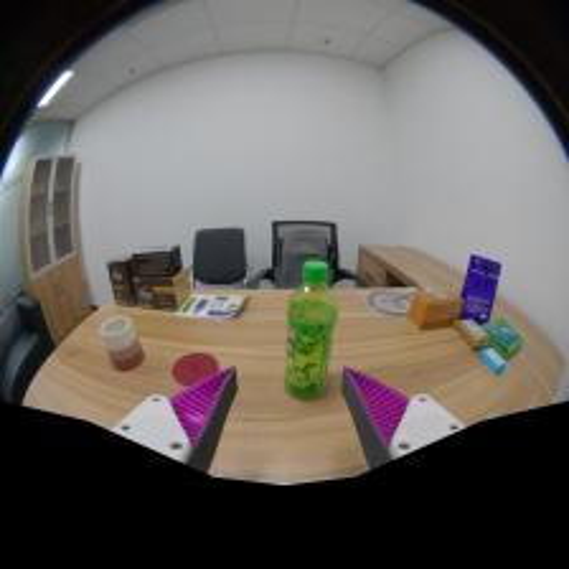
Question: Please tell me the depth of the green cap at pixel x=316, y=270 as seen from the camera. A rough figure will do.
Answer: 24 centimeters

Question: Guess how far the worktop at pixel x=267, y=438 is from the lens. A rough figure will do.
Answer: 23 centimeters

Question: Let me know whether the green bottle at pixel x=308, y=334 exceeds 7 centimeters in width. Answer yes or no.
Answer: no

